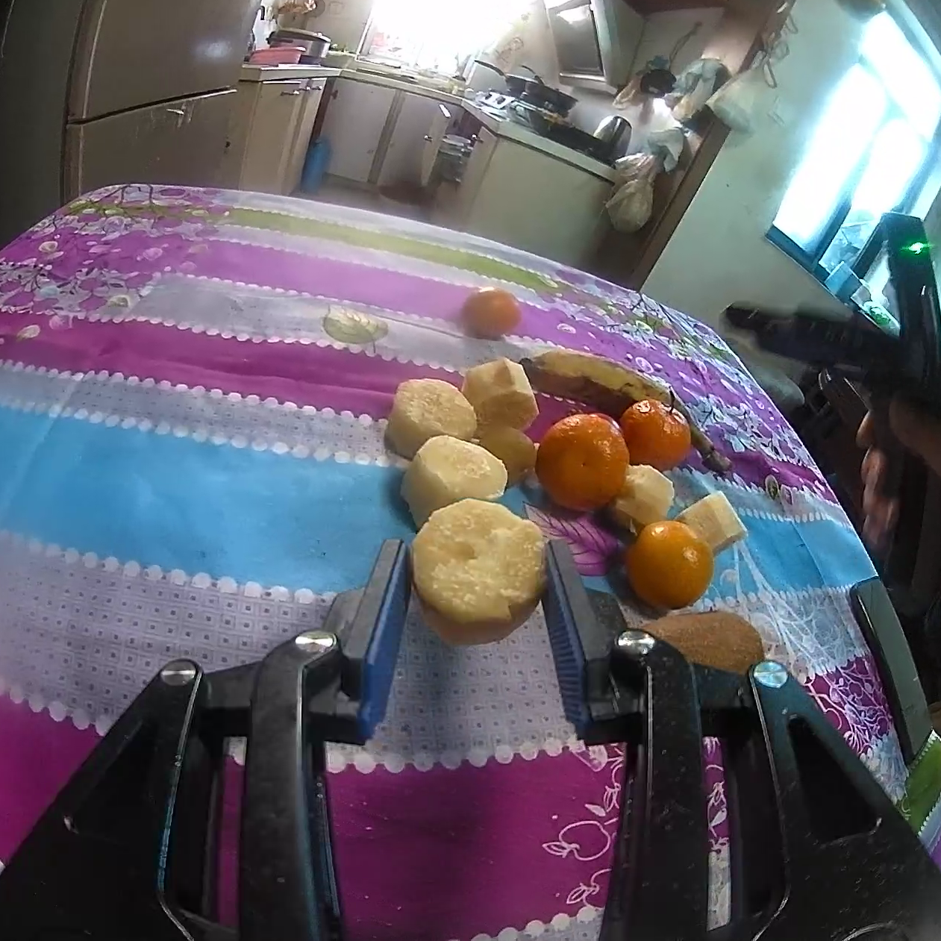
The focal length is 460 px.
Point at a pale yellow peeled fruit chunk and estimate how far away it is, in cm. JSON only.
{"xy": [427, 407], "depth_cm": 19.4}
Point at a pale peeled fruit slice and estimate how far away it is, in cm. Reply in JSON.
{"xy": [477, 558], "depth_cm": 10.9}
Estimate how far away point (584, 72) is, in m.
1.676
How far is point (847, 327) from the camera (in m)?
0.173
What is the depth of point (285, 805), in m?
0.042
